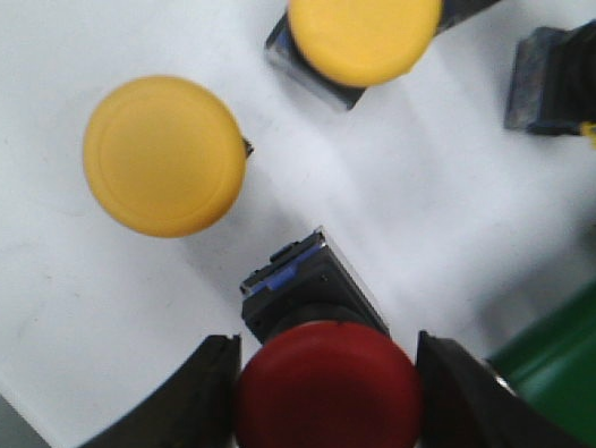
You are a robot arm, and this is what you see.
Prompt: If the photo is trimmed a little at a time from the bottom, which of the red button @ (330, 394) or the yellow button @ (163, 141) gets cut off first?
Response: The red button.

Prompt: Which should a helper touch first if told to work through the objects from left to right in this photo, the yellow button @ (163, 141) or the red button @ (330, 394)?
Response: The yellow button.

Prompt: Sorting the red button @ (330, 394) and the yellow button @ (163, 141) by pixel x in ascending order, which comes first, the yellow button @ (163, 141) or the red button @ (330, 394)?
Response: The yellow button.

